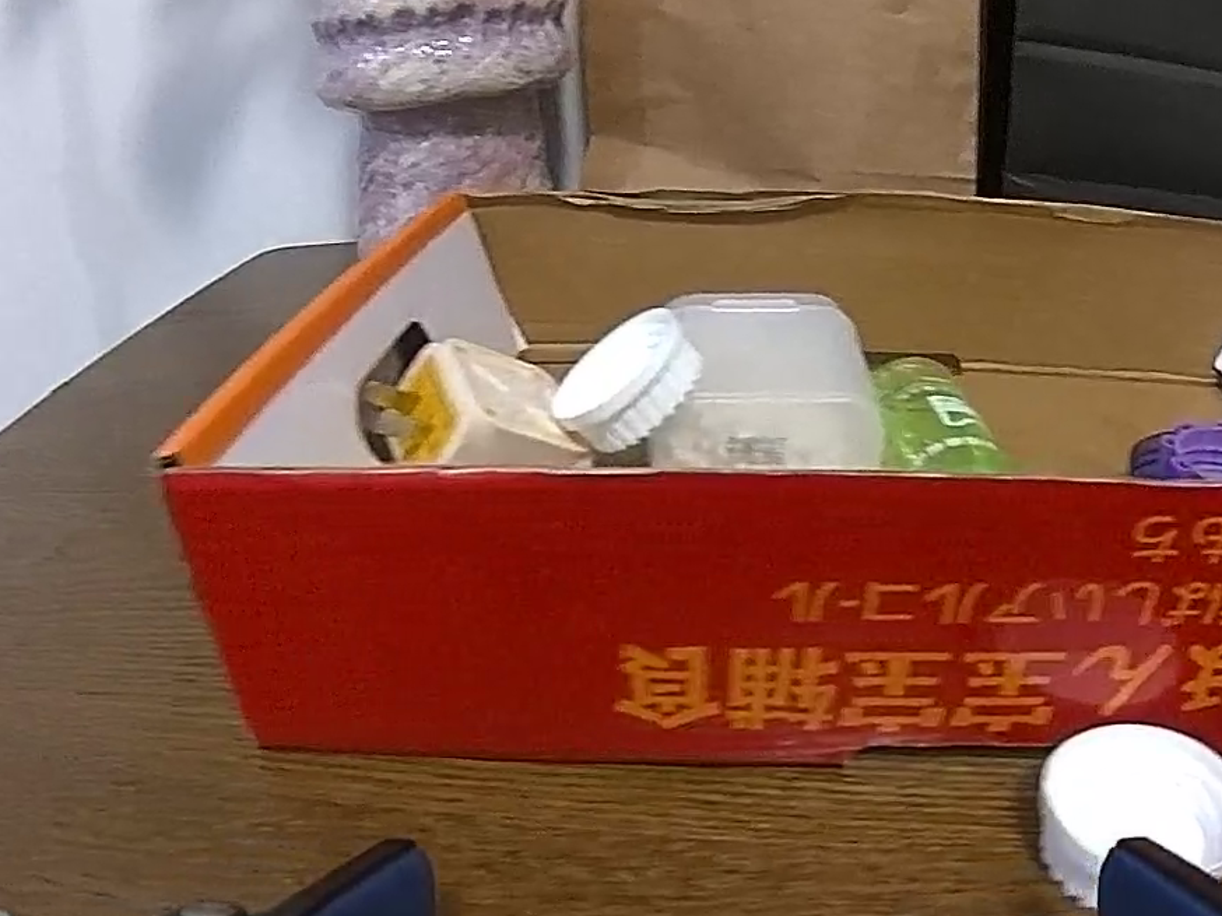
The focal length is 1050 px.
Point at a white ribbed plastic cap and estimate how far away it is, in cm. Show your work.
Position in the image: (632, 379)
Endpoints: (578, 434), (681, 331)
Span in pixels = sqrt((681 - 578)^2 + (434 - 331)^2) = 146 px
Physical span: about 3.8 cm
Depth = focal length * physical span / span in pixels = 1050 * 3.8 / 146 = 27.3 cm
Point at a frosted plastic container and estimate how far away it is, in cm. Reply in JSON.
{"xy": [779, 399], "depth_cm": 28.2}
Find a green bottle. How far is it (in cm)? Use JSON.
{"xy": [934, 430], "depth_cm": 28.1}
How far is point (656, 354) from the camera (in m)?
0.262
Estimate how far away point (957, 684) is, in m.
0.201
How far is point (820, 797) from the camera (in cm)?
20.9
